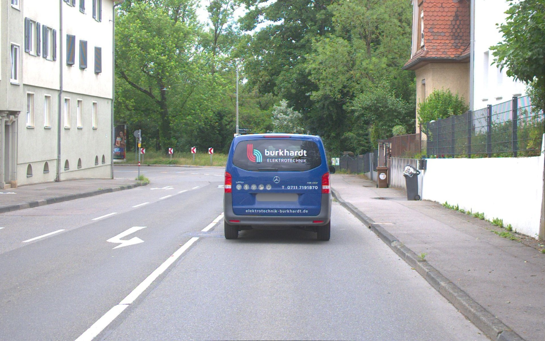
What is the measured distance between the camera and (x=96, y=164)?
2049 inches

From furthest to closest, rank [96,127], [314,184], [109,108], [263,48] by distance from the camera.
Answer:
[263,48], [109,108], [96,127], [314,184]

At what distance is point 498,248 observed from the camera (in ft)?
49.3

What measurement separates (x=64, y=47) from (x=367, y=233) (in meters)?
28.2

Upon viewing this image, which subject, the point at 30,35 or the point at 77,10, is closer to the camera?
the point at 30,35

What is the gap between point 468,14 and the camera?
126 feet

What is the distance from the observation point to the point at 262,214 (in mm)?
15967

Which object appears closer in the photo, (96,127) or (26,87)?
(26,87)

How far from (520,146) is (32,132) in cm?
2485

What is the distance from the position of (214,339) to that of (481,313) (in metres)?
2.68

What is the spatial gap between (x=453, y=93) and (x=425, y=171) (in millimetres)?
7531

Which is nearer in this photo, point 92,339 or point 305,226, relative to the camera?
point 92,339

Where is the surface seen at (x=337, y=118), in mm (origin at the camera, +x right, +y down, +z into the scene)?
(4454, -3227, 65147)

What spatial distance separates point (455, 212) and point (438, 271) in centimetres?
1166

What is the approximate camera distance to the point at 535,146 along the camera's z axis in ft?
58.5

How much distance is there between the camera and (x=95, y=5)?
5099 centimetres

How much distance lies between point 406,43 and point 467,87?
520 inches

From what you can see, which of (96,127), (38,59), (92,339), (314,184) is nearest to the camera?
(92,339)

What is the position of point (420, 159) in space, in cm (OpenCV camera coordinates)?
(523, -27, 3392)

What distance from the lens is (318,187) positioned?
15913 millimetres

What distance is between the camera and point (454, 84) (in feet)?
125

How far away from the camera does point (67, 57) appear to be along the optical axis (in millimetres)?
44986

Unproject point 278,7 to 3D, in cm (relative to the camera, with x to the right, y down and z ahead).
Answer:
(49, -1027, 6324)
